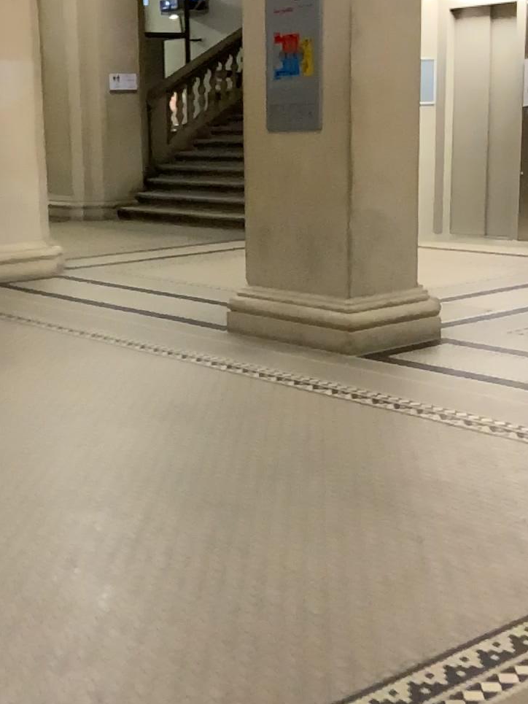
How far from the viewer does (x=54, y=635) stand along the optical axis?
113 inches

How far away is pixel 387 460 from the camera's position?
168 inches

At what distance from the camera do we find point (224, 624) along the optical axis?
2.94 metres

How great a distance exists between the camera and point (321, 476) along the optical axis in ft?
13.4

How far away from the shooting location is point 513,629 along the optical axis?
2.91 metres

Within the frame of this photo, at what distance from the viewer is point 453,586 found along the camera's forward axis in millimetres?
3173

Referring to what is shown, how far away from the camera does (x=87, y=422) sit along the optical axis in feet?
15.8
